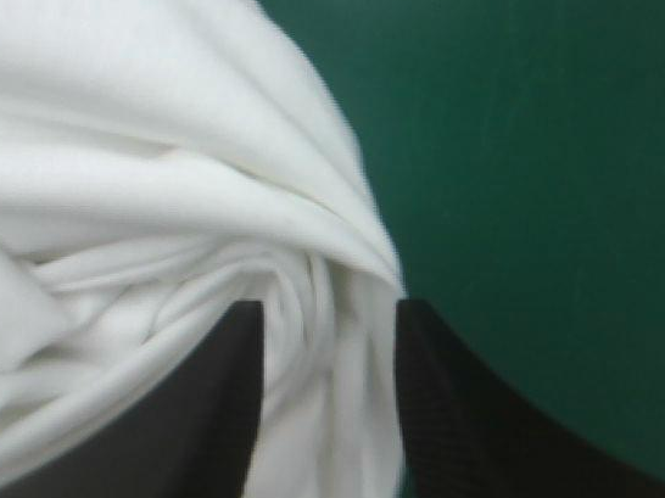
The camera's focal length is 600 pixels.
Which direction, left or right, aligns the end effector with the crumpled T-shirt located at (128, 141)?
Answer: Left.
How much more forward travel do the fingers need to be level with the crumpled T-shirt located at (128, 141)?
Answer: Approximately 0.018 meters.
